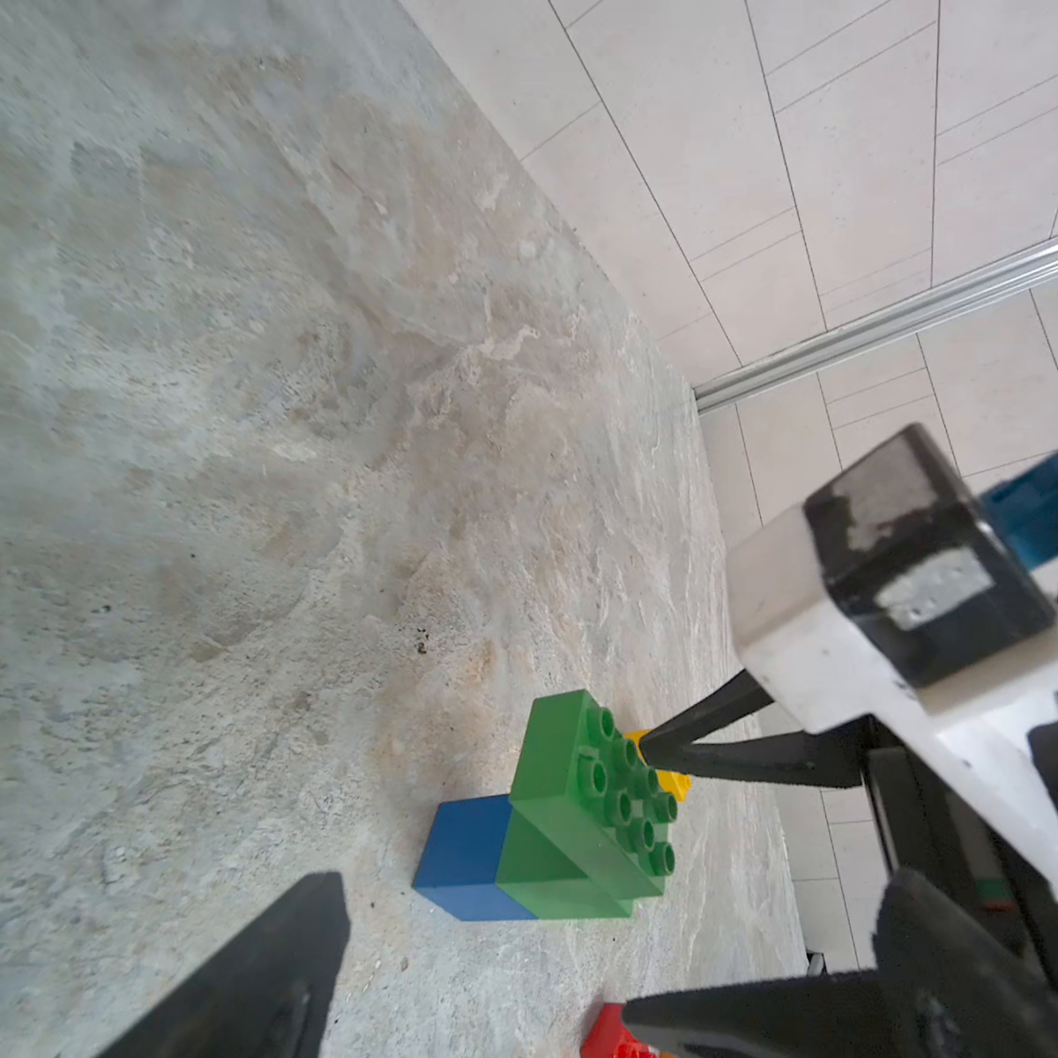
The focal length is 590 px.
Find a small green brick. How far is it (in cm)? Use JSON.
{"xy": [590, 795], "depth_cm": 16.1}
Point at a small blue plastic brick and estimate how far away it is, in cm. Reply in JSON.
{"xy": [454, 879], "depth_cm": 20.3}
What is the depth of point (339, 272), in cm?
25.0
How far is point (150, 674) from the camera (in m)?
0.153
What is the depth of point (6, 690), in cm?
12.8
